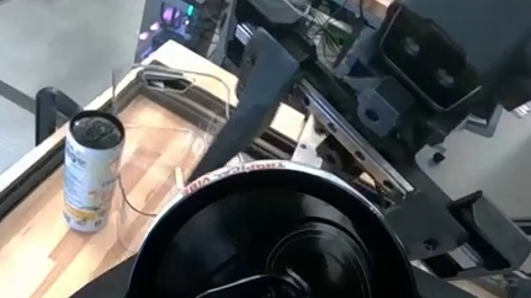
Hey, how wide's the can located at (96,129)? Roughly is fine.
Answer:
2 inches
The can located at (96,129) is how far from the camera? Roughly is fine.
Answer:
16 inches
